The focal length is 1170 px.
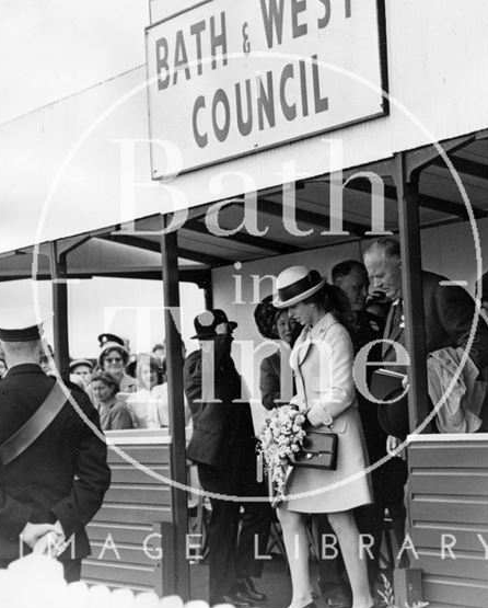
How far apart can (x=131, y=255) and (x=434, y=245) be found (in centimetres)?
276

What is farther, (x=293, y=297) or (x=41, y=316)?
(x=41, y=316)

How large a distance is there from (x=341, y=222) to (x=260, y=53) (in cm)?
209

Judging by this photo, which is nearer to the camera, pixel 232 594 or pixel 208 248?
pixel 232 594

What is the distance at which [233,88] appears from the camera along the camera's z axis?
676 cm

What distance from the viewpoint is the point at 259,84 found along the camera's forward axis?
6606 millimetres

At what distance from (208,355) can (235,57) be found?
5.91ft

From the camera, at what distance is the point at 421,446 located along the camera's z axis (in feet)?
18.0

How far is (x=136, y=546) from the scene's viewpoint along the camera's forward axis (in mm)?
7343

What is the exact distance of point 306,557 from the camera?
6.29 m

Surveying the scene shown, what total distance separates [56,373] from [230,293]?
2.07 m

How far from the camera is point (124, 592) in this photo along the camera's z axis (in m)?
5.96

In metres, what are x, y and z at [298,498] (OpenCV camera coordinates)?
(0.29, 1.04, 6.29)

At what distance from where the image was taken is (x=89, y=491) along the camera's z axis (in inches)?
232

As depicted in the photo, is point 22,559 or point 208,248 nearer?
point 22,559

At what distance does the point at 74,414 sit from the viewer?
5844 mm

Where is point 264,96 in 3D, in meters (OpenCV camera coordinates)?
(0.11, -1.16, 6.57)

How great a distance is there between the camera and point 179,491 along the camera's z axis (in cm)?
710

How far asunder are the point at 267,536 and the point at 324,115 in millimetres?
2974

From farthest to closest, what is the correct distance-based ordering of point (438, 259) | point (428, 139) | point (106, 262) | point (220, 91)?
point (106, 262)
point (438, 259)
point (220, 91)
point (428, 139)

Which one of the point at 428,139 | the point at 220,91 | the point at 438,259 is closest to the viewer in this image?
the point at 428,139

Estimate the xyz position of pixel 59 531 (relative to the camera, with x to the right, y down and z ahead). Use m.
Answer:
(-0.89, 1.10, 5.69)

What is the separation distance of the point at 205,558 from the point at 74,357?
3.05m
